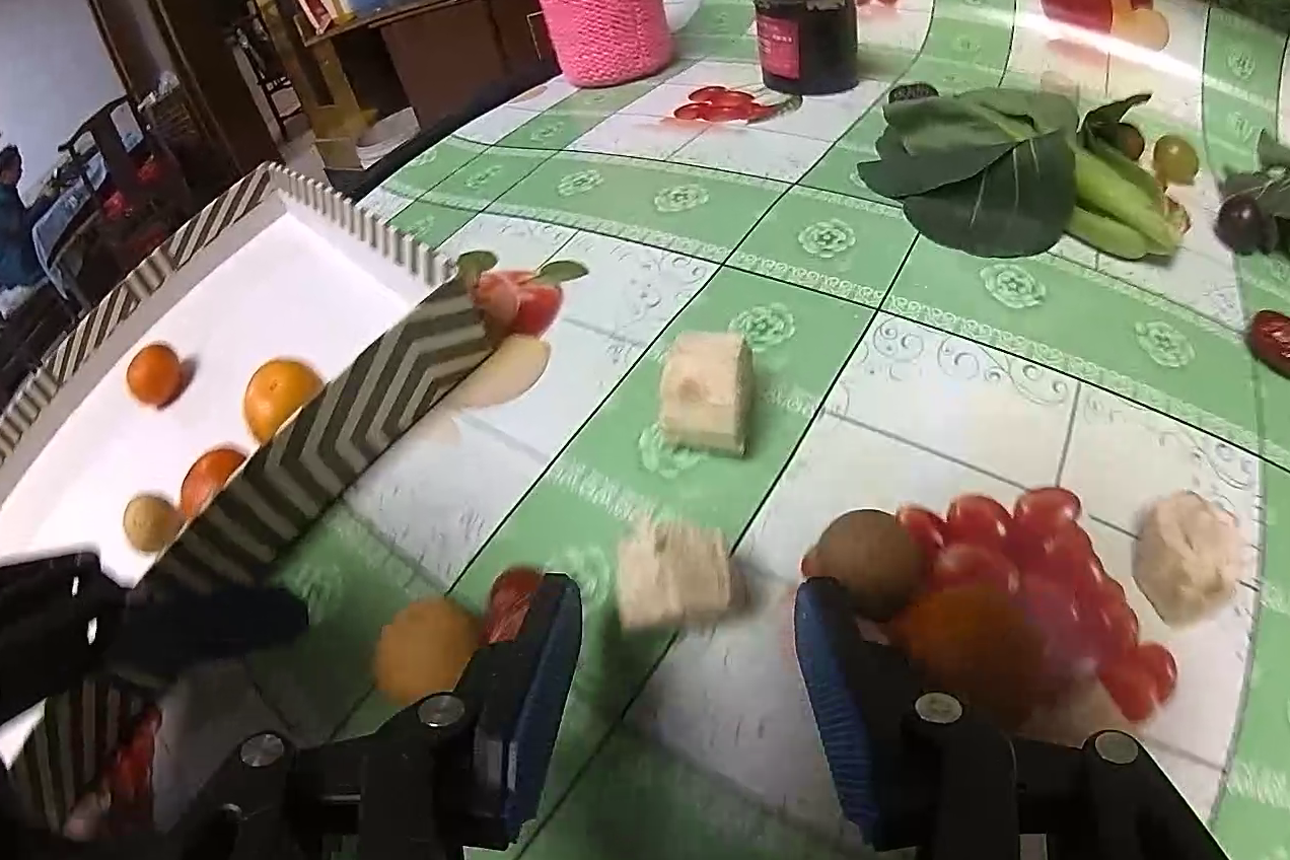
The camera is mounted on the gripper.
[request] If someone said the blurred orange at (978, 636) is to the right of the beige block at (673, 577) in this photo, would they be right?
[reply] yes
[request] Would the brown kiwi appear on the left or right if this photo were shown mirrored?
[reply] left
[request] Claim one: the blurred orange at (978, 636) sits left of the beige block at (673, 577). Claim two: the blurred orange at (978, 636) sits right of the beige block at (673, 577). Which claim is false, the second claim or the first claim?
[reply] the first claim
